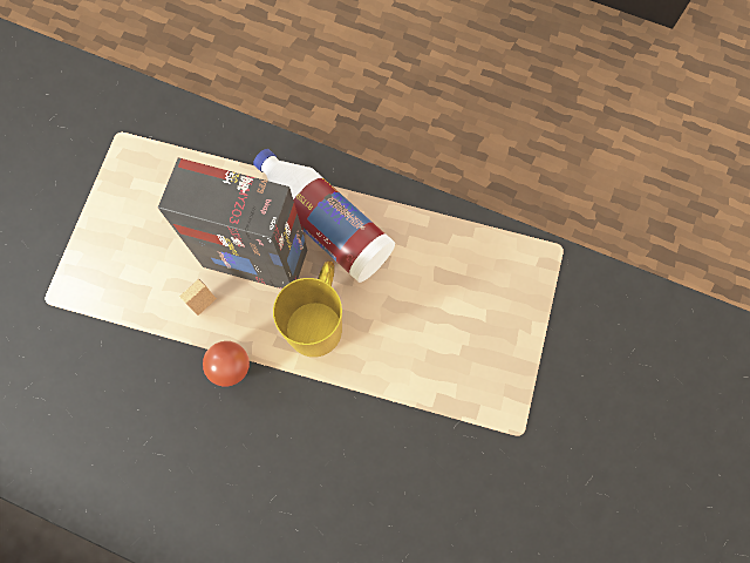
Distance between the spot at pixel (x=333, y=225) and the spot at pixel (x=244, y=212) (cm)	16.6
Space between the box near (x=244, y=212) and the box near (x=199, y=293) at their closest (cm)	3.0
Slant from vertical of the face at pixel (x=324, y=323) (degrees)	90
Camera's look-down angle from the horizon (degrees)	73
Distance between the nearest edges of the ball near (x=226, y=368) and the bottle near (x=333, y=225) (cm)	16.2
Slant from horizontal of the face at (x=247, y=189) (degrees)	0
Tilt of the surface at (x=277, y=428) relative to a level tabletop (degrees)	0
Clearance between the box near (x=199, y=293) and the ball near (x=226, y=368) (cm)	5.5
